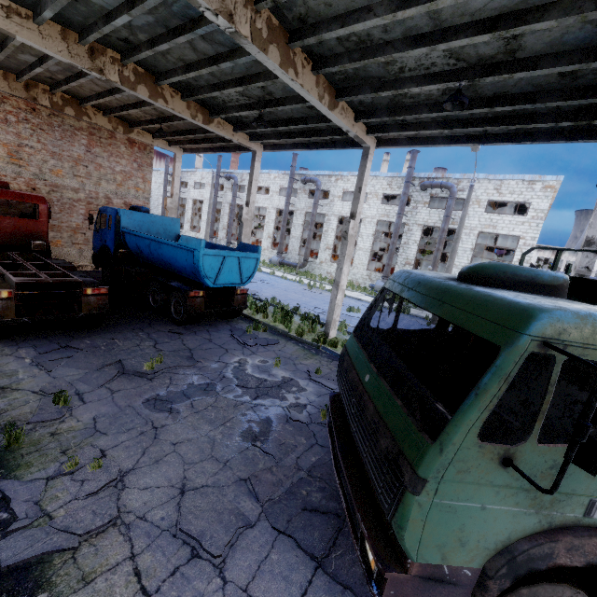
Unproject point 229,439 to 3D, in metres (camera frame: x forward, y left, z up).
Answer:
(5.58, 1.30, -2.64)

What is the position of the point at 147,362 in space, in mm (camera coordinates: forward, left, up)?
(7320, 3694, -1567)

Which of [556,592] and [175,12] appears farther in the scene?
[175,12]

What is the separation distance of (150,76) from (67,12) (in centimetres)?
271

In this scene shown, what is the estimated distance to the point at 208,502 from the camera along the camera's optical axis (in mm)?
4230

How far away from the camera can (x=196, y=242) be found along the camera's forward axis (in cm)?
973

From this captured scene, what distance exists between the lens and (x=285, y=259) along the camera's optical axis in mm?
37000

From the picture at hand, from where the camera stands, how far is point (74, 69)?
11.2 metres

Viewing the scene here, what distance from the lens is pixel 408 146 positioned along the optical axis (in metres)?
10.8

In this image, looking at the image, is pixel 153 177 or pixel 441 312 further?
pixel 153 177

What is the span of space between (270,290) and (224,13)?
15.7 meters

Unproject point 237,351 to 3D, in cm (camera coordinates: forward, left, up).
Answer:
(961, 197, -170)

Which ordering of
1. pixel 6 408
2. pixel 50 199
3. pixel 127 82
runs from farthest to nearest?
pixel 50 199 > pixel 127 82 > pixel 6 408

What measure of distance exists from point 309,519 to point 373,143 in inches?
460

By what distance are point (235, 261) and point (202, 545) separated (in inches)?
341

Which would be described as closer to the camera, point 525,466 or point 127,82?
point 525,466

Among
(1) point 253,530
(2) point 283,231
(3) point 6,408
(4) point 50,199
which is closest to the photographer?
(1) point 253,530

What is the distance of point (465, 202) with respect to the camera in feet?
57.8

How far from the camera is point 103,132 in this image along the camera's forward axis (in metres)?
15.9

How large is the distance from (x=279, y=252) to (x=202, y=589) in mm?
33883

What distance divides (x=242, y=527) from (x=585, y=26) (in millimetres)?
9814

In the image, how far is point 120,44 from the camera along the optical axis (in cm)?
885

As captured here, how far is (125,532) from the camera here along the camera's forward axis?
3686 millimetres
